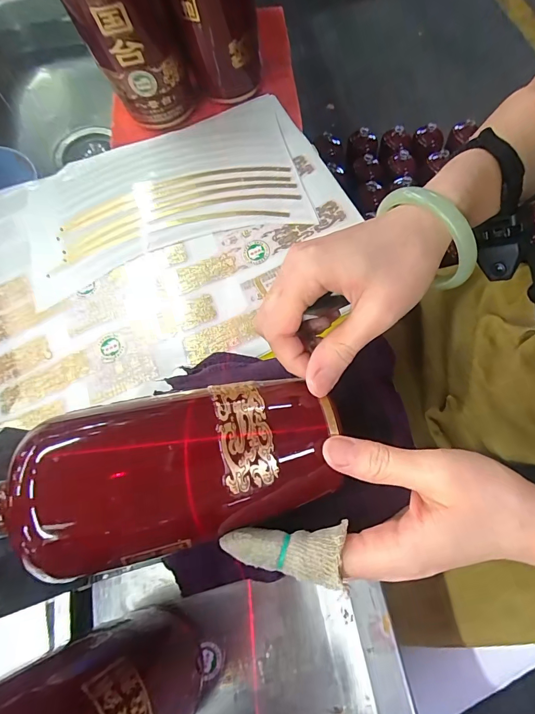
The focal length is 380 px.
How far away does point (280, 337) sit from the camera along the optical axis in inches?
8.67

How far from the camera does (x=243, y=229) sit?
36.5cm

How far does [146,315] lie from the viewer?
13.96 inches

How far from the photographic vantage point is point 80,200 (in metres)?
0.40

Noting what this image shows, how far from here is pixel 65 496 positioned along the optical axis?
8.05 inches

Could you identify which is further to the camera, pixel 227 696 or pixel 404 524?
pixel 227 696

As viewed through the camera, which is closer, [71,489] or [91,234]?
[71,489]

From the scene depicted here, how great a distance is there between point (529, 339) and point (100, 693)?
38.0 cm

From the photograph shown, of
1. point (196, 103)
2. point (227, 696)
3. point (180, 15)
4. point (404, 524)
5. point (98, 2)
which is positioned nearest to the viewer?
point (404, 524)

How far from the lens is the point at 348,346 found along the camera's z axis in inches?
8.29

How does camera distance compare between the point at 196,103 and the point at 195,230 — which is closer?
the point at 195,230

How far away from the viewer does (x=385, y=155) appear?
952 mm

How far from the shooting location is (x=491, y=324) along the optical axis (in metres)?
0.36

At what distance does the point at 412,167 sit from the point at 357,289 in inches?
36.99

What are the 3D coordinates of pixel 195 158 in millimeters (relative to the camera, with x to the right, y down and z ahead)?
(-72, -211, 403)

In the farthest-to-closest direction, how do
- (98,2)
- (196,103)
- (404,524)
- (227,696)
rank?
(196,103), (98,2), (227,696), (404,524)

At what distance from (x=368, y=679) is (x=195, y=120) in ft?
1.74

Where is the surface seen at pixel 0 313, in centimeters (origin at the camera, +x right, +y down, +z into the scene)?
(-23.7, -4.2, 37.7)

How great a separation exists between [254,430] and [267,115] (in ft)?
1.23

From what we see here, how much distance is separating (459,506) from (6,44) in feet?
2.80

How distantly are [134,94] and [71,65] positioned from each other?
0.42 metres

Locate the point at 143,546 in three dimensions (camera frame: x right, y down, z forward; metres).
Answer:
(-0.058, 0.091, 0.199)

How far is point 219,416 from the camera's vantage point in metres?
0.21
